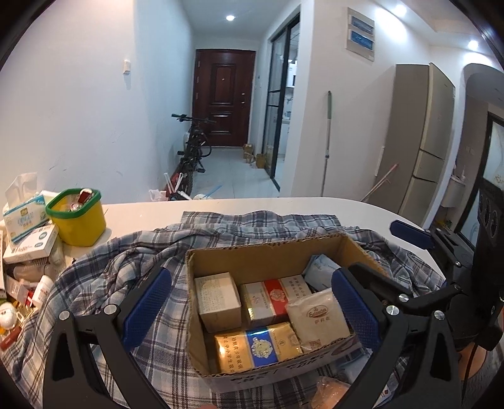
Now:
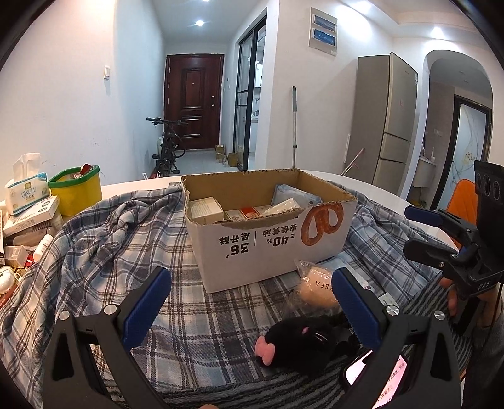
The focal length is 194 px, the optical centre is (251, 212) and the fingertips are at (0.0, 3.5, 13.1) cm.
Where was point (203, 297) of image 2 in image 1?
[210, 394]
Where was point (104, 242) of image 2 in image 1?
[102, 304]
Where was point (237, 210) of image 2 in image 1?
[259, 285]
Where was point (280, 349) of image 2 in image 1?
out of view
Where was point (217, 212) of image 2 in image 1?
[233, 307]
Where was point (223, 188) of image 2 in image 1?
[243, 262]
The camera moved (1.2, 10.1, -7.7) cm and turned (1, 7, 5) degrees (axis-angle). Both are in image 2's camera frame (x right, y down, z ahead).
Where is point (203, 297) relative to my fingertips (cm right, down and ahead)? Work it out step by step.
Same point in image 1: (210, 394)
Lens distortion: too large to triangulate
Depth by eye: about 20.3 cm
Right of the camera: about -5.5 cm
Down from the camera: about 9.7 cm
Offset = (right, down, depth) - fingertips = (-5.5, 9.7, 20.3) - (0.0, 3.5, 13.1) = (-5.5, 6.2, 7.2) cm
Is that point where the fingertips would close? no
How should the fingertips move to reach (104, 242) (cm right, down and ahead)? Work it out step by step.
Same point in image 1: (102, 304)
Lens distortion: too large to triangulate
Depth by eye: about 22.7 cm
Right of the camera: about -22.0 cm
Down from the camera: about 4.4 cm
Offset = (right, down, depth) - fingertips = (-22.0, 4.4, 22.7) - (0.0, 3.5, 13.1) = (-22.0, 0.9, 9.6) cm
Is that point where the fingertips would close? no
